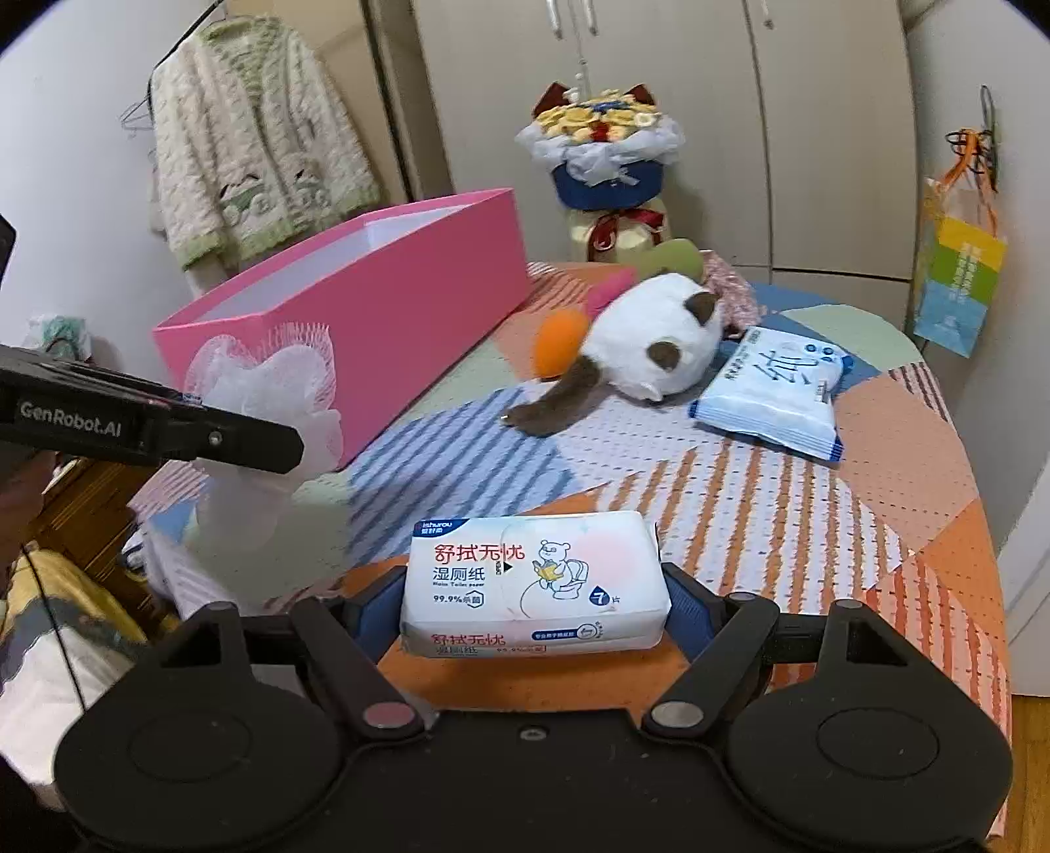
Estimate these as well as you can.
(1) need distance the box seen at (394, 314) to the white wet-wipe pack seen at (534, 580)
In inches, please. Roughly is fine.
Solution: 9 in
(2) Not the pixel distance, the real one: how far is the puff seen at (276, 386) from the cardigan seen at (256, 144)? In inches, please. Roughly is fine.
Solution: 43 in
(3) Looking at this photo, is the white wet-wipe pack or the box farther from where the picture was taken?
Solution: The box
